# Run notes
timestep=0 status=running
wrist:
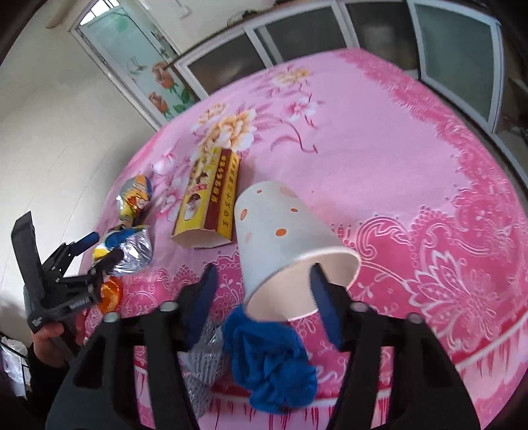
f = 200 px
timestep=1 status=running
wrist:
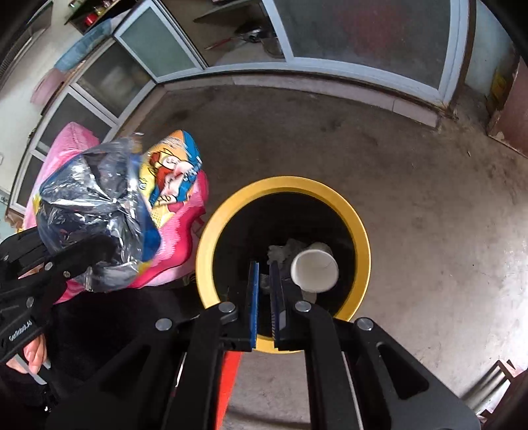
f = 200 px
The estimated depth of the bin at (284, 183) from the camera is 326mm.
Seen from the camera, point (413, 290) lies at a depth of 407mm.
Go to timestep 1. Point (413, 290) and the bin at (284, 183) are 456mm apart.
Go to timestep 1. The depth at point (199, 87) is 1078mm.
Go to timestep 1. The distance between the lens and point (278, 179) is 331mm.
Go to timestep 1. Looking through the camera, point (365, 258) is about 249mm away.
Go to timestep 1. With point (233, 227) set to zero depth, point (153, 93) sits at 823mm.
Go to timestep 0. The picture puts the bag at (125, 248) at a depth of 199mm.
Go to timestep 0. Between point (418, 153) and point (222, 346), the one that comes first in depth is point (222, 346).
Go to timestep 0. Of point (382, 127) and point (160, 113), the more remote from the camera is point (160, 113).
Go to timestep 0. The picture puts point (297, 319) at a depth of 126mm.
